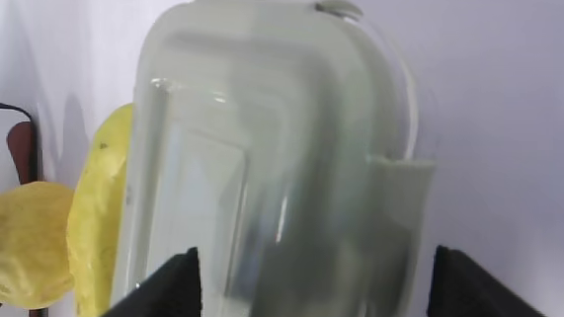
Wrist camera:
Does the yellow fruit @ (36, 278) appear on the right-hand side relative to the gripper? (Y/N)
N
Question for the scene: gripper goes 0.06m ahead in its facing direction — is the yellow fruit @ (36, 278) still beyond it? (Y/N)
Y
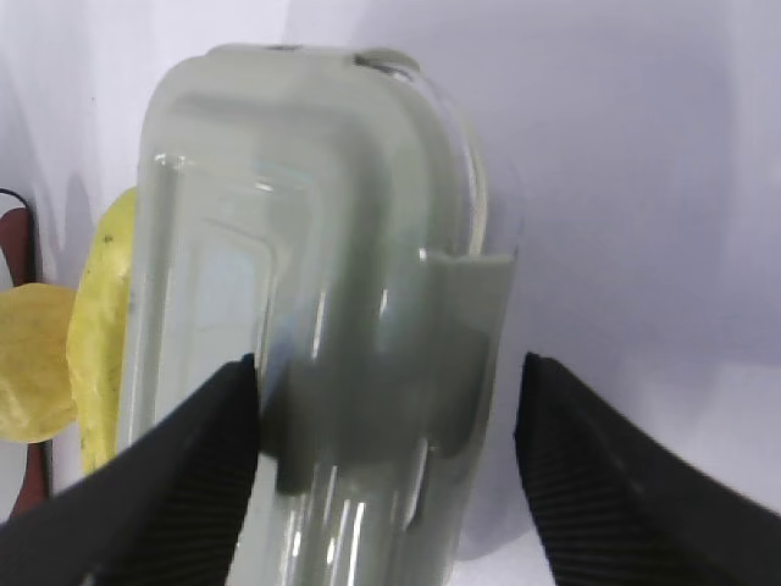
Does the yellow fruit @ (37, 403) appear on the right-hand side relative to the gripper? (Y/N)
N
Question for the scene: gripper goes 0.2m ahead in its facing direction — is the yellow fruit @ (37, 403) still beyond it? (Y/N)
N
